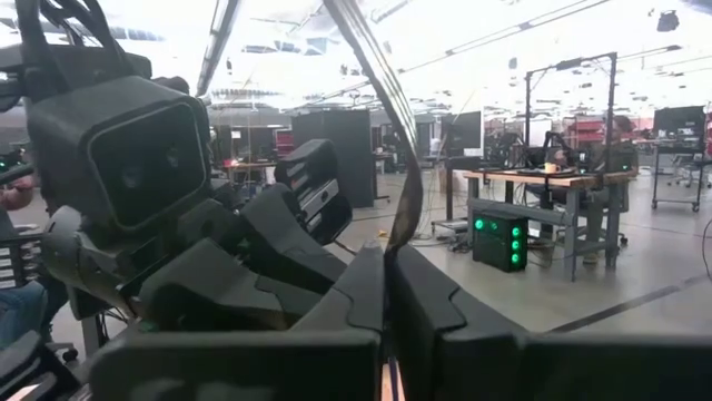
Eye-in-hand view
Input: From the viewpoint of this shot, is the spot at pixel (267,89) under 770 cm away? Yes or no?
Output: yes
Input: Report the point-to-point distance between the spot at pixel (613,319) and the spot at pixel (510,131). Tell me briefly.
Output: ~213 cm
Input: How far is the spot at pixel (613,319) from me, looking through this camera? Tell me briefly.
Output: Close to 220 cm.
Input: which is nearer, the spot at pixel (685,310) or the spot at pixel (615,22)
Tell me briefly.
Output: Looks like the spot at pixel (685,310).
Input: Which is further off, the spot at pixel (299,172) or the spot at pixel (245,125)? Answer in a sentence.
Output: The spot at pixel (245,125), it's more distant.
